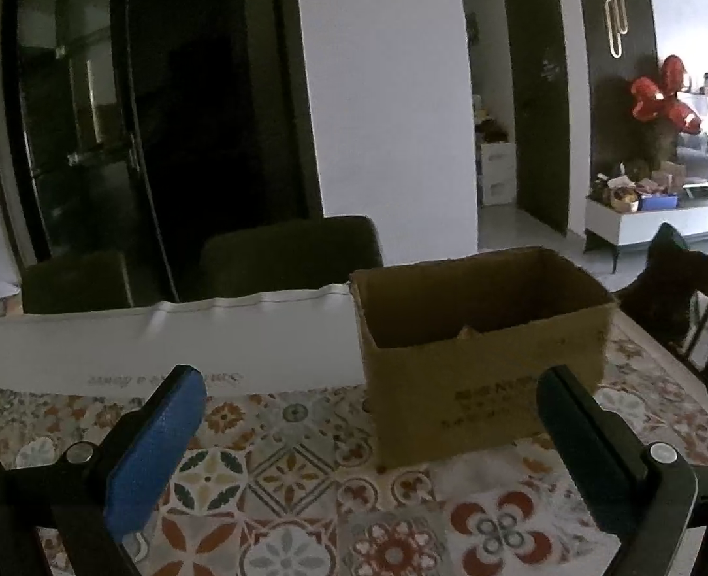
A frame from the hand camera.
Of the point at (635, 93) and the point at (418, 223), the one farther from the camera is the point at (635, 93).
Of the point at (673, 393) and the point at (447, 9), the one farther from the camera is the point at (447, 9).
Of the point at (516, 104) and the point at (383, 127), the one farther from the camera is the point at (516, 104).
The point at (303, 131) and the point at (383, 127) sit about 0.29 m from each other.
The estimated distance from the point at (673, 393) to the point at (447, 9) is 1.40 m.
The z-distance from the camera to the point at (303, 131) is 1.34 m.
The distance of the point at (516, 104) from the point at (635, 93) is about 1.32 m.
